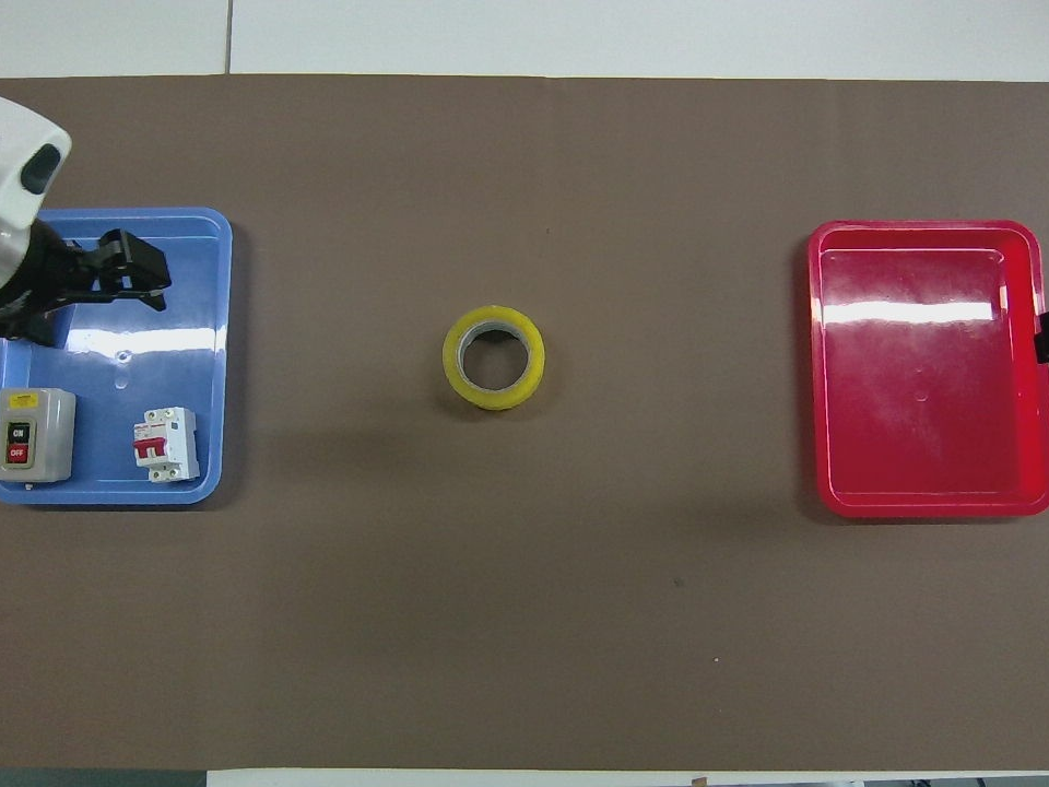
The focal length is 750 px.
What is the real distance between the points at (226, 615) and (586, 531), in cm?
40.6
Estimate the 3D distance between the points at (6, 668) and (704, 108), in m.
1.009
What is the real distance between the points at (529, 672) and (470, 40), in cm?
74.4
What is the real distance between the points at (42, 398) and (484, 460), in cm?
48.0
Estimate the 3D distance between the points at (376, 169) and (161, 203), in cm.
25.4
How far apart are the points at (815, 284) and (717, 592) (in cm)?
36.7
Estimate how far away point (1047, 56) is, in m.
0.913
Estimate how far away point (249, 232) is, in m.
0.878
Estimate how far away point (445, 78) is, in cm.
89.4
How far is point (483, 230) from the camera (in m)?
0.879
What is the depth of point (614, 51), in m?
0.911
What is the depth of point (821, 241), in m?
0.849
